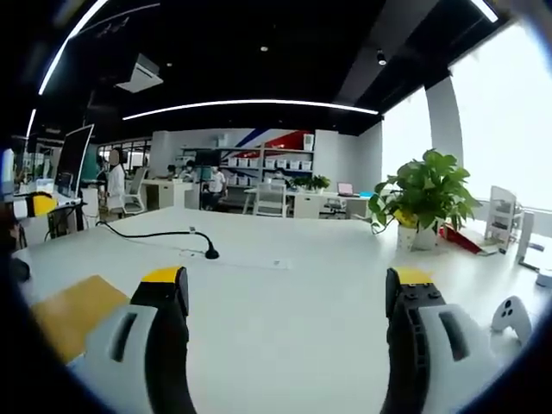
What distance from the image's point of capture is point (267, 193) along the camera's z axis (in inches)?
117.07

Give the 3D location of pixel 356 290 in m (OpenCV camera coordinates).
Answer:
(0.148, 0.198, 0.312)

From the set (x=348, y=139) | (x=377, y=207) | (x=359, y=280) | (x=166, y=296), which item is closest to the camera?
(x=166, y=296)

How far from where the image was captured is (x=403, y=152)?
2.893 metres

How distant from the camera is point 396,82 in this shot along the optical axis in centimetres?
242.8

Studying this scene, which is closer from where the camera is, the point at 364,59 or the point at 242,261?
the point at 242,261

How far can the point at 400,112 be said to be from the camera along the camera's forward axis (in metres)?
2.828

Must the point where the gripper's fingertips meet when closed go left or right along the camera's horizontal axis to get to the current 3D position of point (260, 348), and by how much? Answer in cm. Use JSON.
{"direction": "left", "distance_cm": 4.1}

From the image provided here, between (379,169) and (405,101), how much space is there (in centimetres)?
173.6

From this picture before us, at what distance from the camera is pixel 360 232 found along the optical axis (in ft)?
2.519

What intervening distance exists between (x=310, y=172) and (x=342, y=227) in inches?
180.38

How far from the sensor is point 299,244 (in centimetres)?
59.0

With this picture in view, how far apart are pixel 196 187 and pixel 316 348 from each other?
4.242 meters

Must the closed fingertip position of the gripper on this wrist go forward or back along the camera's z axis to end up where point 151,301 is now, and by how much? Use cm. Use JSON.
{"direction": "back", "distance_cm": 7.2}

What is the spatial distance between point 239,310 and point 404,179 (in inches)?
25.27

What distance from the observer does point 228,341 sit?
0.172m

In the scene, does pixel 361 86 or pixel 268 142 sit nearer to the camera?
pixel 361 86

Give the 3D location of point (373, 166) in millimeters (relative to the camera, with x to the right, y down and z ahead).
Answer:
(2260, -677, 4172)

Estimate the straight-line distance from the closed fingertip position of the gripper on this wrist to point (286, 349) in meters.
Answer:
0.149

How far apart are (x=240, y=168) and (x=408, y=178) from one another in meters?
5.232

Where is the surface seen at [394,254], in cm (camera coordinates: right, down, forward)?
(35.9, 19.8, 49.2)

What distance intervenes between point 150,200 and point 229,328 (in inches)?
163.99

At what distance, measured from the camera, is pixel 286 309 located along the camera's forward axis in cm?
25.9

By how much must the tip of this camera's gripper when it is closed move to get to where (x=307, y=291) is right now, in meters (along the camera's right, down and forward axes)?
(0.035, 0.135, 0.189)

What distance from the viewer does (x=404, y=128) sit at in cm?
276.0

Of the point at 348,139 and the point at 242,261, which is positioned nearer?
the point at 242,261

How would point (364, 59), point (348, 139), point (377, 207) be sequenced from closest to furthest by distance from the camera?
point (377, 207) → point (364, 59) → point (348, 139)
